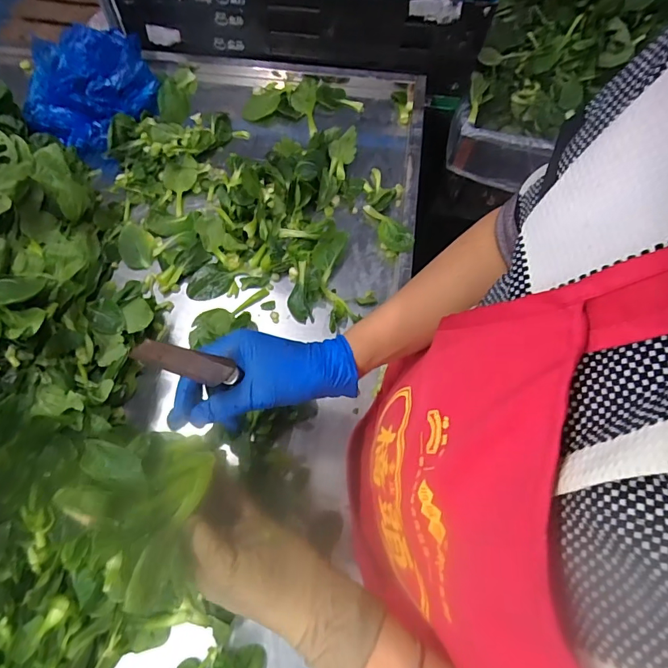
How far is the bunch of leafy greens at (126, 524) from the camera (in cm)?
33.6
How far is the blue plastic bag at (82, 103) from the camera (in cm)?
68.5
